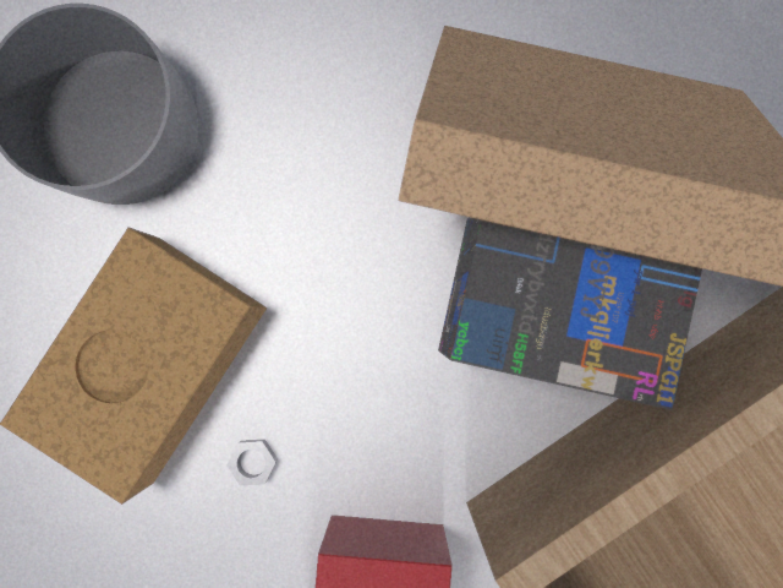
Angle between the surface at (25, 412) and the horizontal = 0 degrees
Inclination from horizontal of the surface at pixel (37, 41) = 90 degrees
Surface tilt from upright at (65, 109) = 90 degrees
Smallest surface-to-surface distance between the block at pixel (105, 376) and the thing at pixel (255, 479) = 2 cm
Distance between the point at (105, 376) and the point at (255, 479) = 7 cm
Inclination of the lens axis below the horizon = 88 degrees
